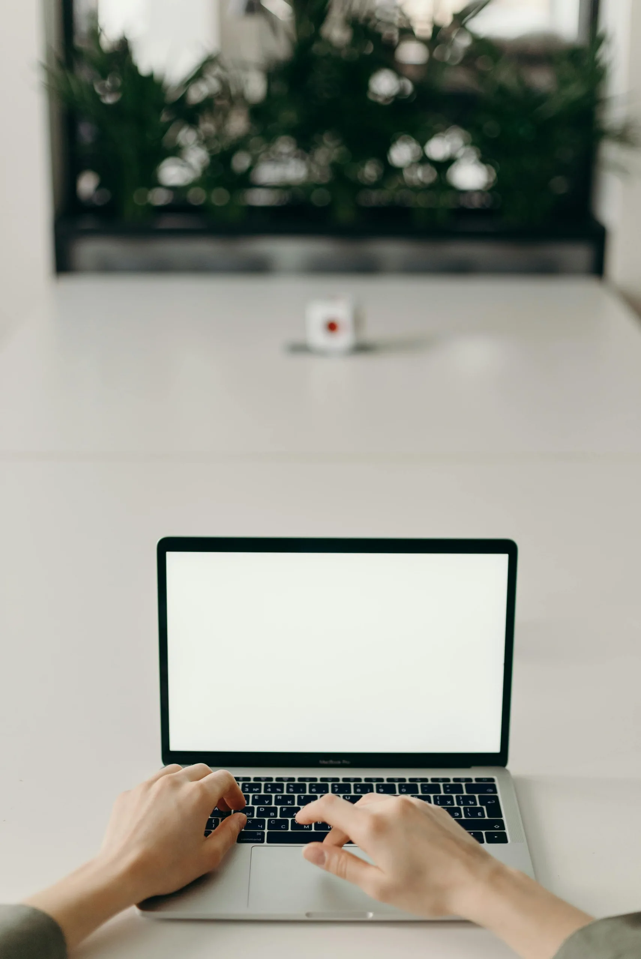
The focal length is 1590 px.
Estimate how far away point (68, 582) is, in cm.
164.7
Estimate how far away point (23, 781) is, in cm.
134.5
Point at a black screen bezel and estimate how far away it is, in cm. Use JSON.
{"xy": [336, 548], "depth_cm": 131.5}
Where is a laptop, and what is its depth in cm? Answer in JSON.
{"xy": [335, 699], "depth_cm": 132.1}
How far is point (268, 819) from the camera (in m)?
1.264
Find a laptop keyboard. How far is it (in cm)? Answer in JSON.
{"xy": [305, 790], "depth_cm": 129.4}
